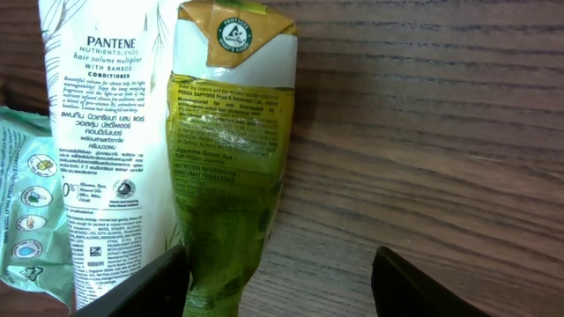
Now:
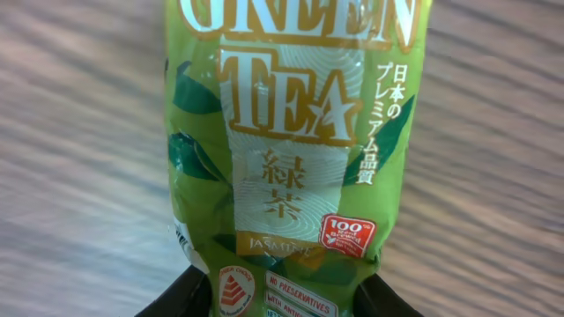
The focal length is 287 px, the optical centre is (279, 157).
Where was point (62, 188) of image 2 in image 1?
[292, 220]
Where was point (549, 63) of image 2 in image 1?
out of view
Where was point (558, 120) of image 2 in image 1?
out of view
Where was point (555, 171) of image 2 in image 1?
out of view
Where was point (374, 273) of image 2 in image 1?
on the gripper
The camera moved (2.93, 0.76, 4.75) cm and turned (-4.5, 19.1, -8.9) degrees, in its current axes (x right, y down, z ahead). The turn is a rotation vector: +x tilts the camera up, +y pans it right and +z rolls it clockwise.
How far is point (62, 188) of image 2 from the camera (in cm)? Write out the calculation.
Match in image 1: (292, 220)
Lens distortion: small
Corrected for the turn = (292, 220) rotated by (4.5, -19.1, 8.9) degrees = (186, 193)
Disparity in x = 186 - 62 = 124 px
Pixels from centre = 186 - 279 = -93 px
Depth = (focal length * move right - pixels from centre * move ahead) / disparity = (287 * 2.93 - (-93) * 4.75) / 124 = (840.91 - (-441.75)) / 124 = 1282.66 / 124 = 10.3 cm
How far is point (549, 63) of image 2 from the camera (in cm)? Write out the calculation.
Match in image 1: out of view, so can't triangulate
Depth ≈ 10.4 cm
